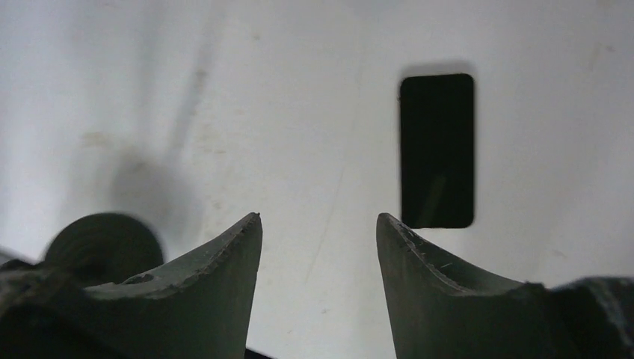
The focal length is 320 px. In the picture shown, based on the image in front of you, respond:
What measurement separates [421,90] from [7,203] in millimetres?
483

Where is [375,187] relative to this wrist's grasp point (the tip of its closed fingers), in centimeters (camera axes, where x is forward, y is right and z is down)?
(17.1, 5.6, -1.1)

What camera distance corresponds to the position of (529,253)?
0.307 meters

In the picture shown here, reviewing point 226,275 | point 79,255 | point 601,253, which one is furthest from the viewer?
point 601,253

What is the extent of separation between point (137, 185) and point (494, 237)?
1.236 ft

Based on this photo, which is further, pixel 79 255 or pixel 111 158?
pixel 111 158

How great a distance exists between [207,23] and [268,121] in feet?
0.391

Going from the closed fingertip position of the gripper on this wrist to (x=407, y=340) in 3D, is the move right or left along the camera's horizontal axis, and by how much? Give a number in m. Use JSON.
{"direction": "right", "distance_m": 0.027}

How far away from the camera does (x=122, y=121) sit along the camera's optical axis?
349 millimetres

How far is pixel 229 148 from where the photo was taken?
0.336 meters

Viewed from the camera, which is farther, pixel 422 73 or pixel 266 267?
pixel 266 267

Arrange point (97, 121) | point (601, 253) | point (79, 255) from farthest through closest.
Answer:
point (97, 121) > point (601, 253) > point (79, 255)

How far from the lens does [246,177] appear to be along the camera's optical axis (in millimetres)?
337

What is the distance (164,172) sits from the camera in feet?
1.141

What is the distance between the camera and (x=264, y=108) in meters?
0.329

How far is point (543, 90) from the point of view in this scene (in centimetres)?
29.5

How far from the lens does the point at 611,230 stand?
297 millimetres

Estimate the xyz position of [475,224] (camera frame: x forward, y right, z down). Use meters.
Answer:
(0.311, 0.151, 0.044)

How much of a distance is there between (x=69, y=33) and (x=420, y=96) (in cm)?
38.2

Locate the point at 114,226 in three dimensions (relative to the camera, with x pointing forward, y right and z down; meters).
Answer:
(0.285, -0.183, 0.041)

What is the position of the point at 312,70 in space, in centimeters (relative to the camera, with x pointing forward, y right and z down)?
(32.0, -0.8, -10.9)

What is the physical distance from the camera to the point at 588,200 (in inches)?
11.69

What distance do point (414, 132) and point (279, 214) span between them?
157 mm

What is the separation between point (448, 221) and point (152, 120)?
0.324 metres

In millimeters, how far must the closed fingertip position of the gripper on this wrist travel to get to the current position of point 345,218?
181

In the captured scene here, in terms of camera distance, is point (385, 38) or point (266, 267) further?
point (266, 267)

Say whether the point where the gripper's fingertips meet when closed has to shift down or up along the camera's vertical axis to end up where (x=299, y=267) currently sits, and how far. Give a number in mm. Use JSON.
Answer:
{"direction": "down", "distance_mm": 74}
